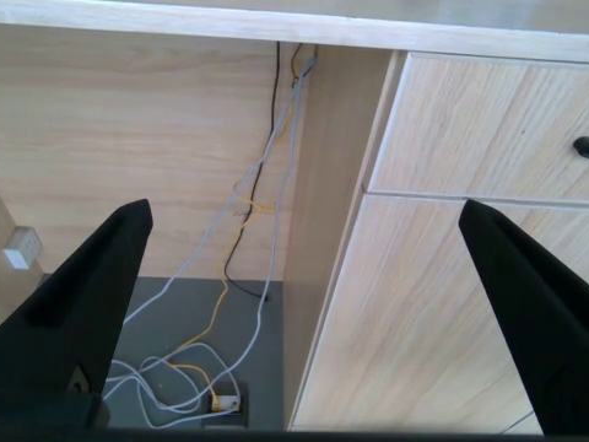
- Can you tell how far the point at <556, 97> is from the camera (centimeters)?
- Approximately 30.0 centimeters.
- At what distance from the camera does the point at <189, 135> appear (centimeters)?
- The depth is 88.4 centimeters.
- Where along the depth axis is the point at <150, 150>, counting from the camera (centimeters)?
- The camera is 90.9 centimeters from the point at <150, 150>.
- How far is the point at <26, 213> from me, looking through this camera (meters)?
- Roughly 1.041 meters from the viewpoint.
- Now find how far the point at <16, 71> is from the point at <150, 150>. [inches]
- Straight line: 11.4 inches.
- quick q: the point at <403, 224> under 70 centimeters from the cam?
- yes
